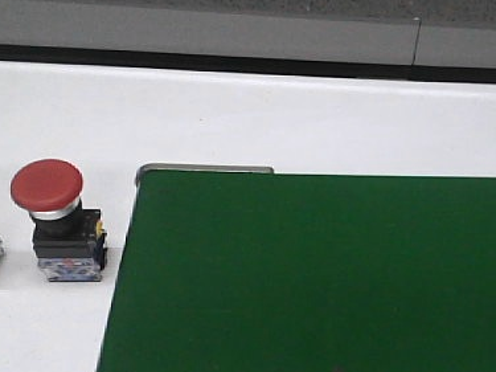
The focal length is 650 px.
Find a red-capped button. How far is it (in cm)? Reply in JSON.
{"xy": [45, 184], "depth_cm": 36.1}
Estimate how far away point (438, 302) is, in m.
0.33
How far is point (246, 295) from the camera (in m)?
0.33
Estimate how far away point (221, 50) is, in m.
0.54
